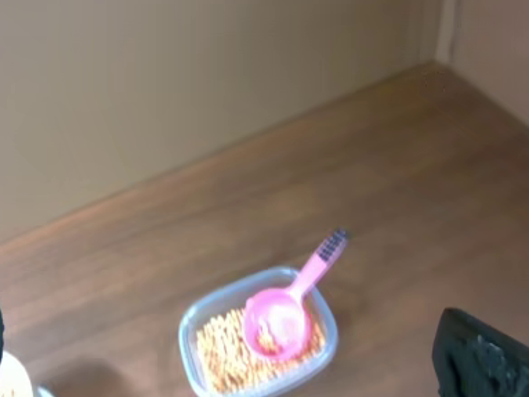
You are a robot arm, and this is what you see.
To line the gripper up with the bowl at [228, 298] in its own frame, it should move 0.008 m right and 0.277 m down.
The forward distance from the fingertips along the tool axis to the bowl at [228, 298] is 0.327 m.
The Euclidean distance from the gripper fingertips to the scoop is 0.438 m.
